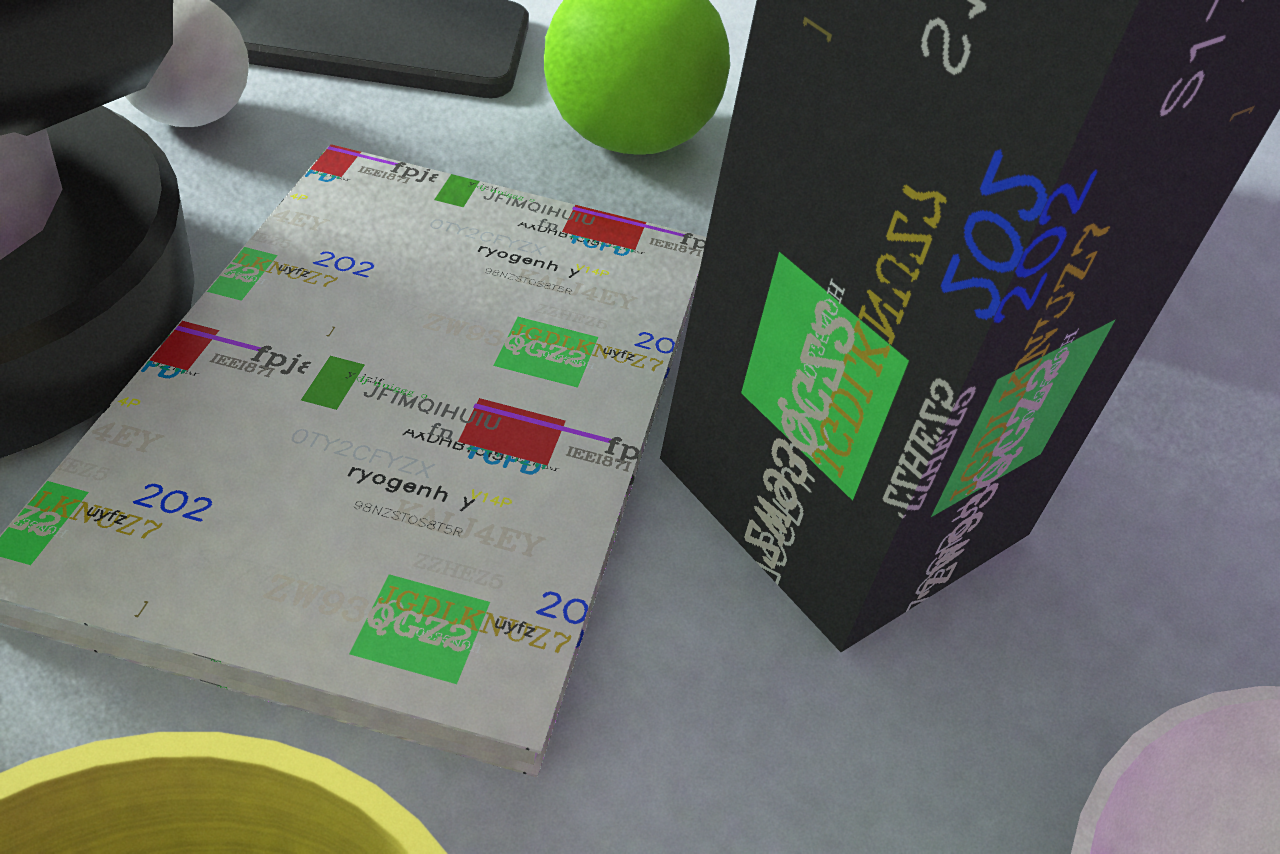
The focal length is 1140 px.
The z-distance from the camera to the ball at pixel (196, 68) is 36 cm.
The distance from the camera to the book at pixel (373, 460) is 28 cm.
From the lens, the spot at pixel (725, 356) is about 26 cm away.
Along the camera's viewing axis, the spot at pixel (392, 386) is 29 cm out.
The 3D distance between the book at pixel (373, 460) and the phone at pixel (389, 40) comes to 22 cm.
